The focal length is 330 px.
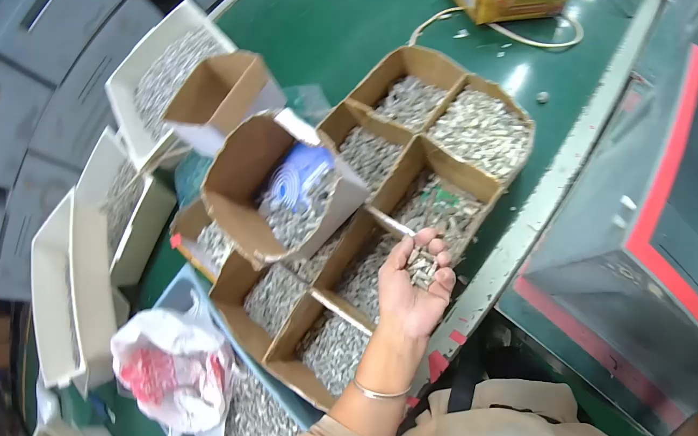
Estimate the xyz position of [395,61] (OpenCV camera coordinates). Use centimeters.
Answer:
(6.4, -25.6, 49.2)

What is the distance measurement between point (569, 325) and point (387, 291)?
12.63 inches

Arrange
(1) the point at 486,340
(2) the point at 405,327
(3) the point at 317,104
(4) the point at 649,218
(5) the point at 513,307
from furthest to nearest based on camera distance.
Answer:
(1) the point at 486,340 > (3) the point at 317,104 > (5) the point at 513,307 > (2) the point at 405,327 > (4) the point at 649,218

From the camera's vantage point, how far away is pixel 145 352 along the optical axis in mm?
473

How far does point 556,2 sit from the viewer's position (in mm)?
507

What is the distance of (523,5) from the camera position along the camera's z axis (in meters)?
0.501

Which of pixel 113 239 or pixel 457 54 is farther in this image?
pixel 113 239

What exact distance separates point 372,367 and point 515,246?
302mm

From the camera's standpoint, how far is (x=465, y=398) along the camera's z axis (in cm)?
35.5

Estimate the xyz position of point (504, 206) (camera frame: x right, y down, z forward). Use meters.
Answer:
(0.249, -0.025, 0.496)

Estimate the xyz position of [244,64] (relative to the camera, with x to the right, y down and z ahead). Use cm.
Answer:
(-15.8, -22.9, 43.6)

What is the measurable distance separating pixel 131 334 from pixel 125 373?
0.244 ft

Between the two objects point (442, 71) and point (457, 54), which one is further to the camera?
point (457, 54)

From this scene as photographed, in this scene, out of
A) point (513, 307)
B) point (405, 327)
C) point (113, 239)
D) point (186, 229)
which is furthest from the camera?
point (113, 239)

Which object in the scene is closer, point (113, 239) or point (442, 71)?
point (442, 71)

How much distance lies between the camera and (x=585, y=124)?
46.6 cm

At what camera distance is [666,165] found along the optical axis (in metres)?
0.163

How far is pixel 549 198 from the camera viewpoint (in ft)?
1.517

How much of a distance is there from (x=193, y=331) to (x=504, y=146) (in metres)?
0.519

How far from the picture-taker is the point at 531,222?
1.510 ft

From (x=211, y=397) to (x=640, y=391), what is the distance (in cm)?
74.2

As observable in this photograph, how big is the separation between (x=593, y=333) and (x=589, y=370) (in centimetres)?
7.2

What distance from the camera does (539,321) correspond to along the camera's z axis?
17.06 inches
